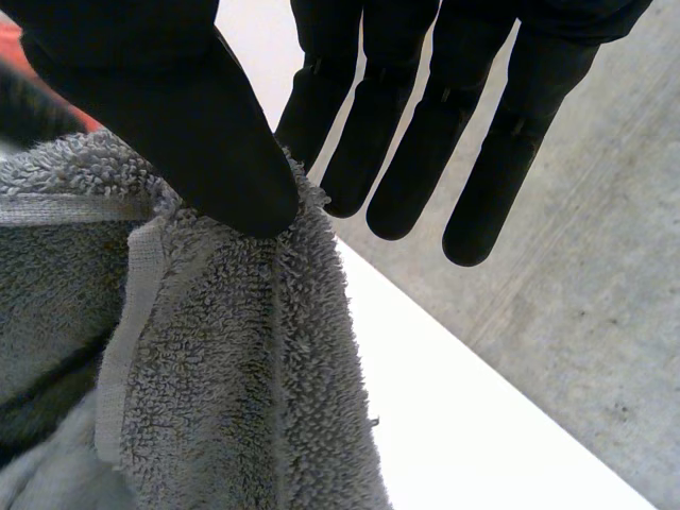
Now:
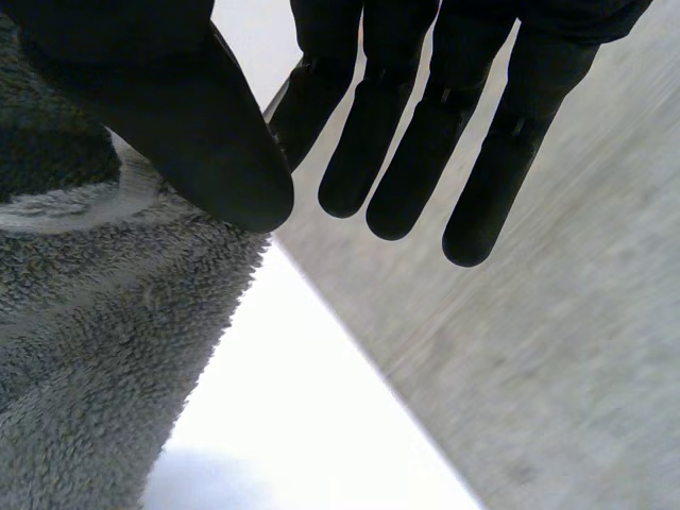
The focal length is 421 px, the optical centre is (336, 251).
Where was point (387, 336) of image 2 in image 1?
[466, 309]
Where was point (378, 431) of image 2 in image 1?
[483, 394]
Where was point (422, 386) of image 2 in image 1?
[508, 349]
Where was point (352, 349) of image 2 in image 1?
[437, 325]
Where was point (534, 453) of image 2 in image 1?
[630, 392]
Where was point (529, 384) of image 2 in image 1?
[613, 331]
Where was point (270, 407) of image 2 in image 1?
[396, 383]
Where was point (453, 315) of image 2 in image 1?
[527, 280]
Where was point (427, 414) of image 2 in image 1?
[518, 374]
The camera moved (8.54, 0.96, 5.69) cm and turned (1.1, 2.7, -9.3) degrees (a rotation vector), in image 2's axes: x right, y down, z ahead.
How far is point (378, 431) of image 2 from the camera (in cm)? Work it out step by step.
In image 1: (483, 394)
Lens distortion: small
Without the rotation = (483, 394) rotated by (-1.1, -2.7, 9.3) degrees = (437, 421)
Disparity in x = 437 - 378 = 59 px
Pixels from centre = 437 - 336 = 101 px
Depth = (focal length * move right - pixels from centre * move ahead) / disparity = (421 * 8.54 - 101 * 5.69) / 59 = (3595.34 - 574.69) / 59 = 3020.65 / 59 = 51.2 cm
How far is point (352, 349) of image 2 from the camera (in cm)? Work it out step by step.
In image 1: (437, 325)
Lens distortion: small
Without the rotation = (437, 325) rotated by (-1.1, -2.7, 9.3) degrees = (403, 346)
Disparity in x = 403 - 352 = 51 px
Pixels from centre = 403 - 336 = 67 px
Depth = (focal length * move right - pixels from centre * move ahead) / disparity = (421 * 8.54 - 67 * 5.69) / 51 = (3595.34 - 381.23) / 51 = 3214.11 / 51 = 63.0 cm
